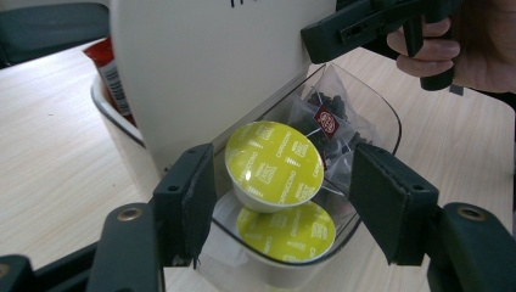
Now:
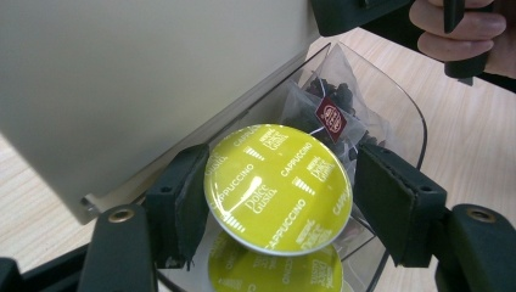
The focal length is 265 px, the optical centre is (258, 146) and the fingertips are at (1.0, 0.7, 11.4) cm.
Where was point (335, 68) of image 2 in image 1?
[329, 83]
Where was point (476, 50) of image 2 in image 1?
[440, 68]
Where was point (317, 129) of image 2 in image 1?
[314, 130]
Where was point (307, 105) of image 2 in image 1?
[307, 112]
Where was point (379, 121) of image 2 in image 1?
[366, 124]
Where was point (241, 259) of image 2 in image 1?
[261, 222]
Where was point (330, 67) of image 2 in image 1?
[326, 83]
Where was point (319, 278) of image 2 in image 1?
[317, 233]
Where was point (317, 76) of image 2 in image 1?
[315, 90]
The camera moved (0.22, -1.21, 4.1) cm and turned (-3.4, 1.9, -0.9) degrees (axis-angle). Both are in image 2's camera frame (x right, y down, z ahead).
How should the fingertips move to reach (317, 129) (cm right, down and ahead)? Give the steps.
Match in image 1: (314, 130)
Lens distortion: small
Corrected for the turn = (314, 130) rotated by (3.4, -1.9, 0.9) degrees = (306, 115)
Shift in y = 115 − 129 = -14 px
Pixels from centre = 115 − 146 = -31 px
Depth = (focal length × move down − pixels from centre × move ahead) ÷ shift = (265 × (-1.21) − (-31) × 4.1) ÷ (-14) = (-320.65 − (-127.1)) ÷ (-14) = -193.55 ÷ (-14) = 13.8 cm
Right of the camera = (x − centre x) × depth ÷ focal length = (317 − 258) × 13.8 ÷ 265 = 3.1 cm
Down from the camera = (y − centre y) × depth ÷ focal length = (129 − 146) × 13.8 ÷ 265 = -0.9 cm
From the fingertips = (right, down, depth) − fingertips = (3.1, -0.9, 13.8) − (1.0, 0.7, 11.4) = (2.1, -1.6, 2.4) cm
Between the fingers? no
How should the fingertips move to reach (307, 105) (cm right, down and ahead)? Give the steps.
Match in image 1: (307, 112)
Lens distortion: small
Corrected for the turn = (307, 112) rotated by (3.4, -1.9, 0.9) degrees = (299, 97)
Shift in x = 299 − 307 = -8 px, too small to triangulate
Depth ≈ 14.4 cm
Right of the camera = (x − centre x) × depth ÷ focal length = (307 − 258) × 14.4 ÷ 265 = 2.7 cm
Down from the camera = (y − centre y) × depth ÷ focal length = (105 − 146) × 14.4 ÷ 265 = -2.2 cm
From the fingertips = (right, down, depth) − fingertips = (2.7, -2.2, 14.4) − (1.0, 0.7, 11.4) = (1.7, -2.9, 3.0) cm
Between the fingers? no
